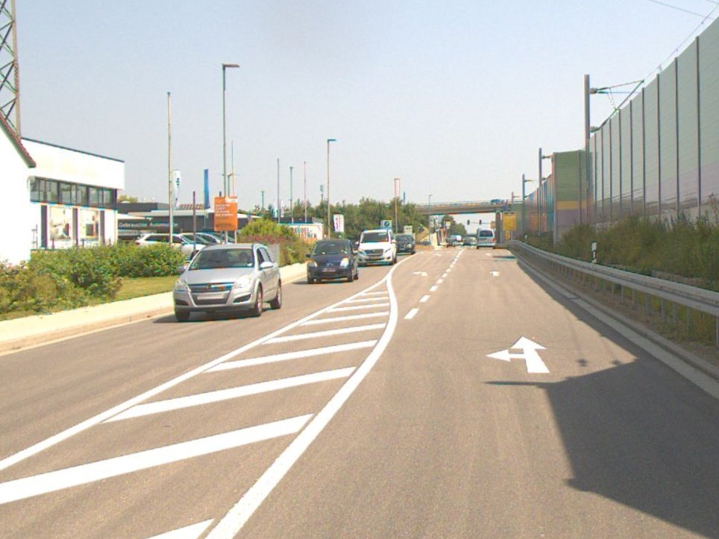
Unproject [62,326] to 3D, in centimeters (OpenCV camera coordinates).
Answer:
(-534, 97, 2280)

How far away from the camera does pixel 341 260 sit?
45758 mm

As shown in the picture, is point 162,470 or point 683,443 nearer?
point 162,470

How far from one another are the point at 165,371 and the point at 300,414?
14.9 ft

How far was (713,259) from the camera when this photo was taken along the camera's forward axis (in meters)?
21.3

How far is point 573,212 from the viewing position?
7553 cm

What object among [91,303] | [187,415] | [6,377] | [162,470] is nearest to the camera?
[162,470]

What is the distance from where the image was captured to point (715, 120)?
30632 mm

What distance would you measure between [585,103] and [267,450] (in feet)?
208

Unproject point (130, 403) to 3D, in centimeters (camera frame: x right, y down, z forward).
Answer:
(-215, 121, 1185)

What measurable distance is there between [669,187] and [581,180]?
3669 centimetres

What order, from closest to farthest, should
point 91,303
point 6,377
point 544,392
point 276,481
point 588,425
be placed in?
point 276,481 → point 588,425 → point 544,392 → point 6,377 → point 91,303

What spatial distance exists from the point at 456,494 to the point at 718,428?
10.7 feet

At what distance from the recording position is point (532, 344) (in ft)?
55.6

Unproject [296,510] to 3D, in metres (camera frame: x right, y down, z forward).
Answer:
(-0.35, 1.31, 7.03)

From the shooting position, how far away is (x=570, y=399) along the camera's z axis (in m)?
11.4

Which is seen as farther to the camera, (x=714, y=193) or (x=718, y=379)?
(x=714, y=193)

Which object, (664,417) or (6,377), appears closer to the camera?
(664,417)

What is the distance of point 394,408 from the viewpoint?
35.3 ft

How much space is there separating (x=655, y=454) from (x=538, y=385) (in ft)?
12.5

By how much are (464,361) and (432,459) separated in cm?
645

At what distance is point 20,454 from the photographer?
924 centimetres

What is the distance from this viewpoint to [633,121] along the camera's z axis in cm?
4761
